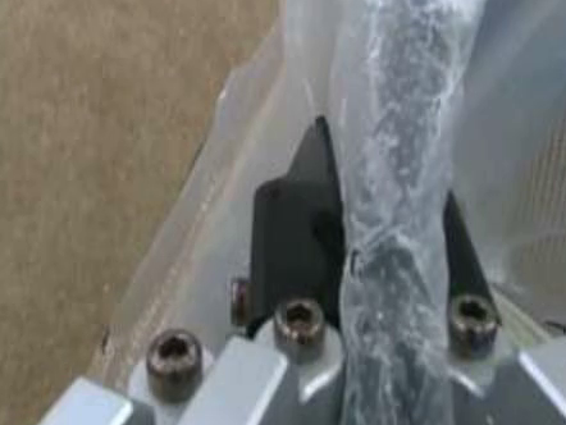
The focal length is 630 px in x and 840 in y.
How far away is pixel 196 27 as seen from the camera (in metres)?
0.534

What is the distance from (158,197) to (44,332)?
10.7 centimetres

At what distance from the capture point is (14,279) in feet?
1.323

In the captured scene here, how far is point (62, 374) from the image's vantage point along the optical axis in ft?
1.285

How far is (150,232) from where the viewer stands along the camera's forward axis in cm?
44.6

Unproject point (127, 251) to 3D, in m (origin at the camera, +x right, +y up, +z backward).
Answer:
(-0.108, -0.020, -0.434)

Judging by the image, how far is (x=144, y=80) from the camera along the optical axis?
0.495 meters

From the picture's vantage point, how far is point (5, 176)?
0.427 meters

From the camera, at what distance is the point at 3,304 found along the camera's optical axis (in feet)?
1.298

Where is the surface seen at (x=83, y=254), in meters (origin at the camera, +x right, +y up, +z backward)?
(-0.135, -0.021, -0.424)

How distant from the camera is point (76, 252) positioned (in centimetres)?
42.3

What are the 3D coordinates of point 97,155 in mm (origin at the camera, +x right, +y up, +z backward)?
(-135, 32, -455)

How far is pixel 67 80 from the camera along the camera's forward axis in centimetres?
47.2
